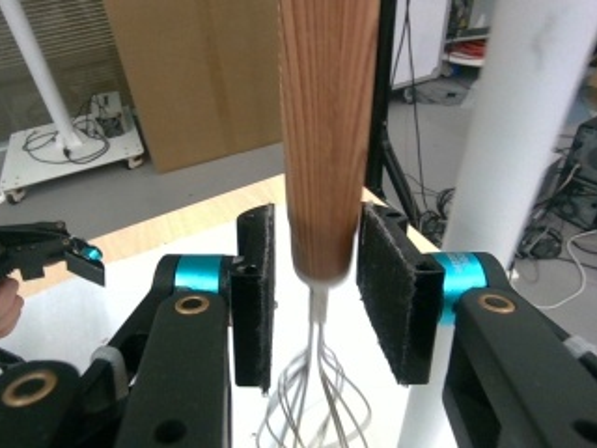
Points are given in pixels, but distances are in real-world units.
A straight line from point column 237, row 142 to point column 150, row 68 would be 0.54 metres long.
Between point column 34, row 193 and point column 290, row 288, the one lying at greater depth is point column 34, row 193.
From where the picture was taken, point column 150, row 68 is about 1.66 metres away.
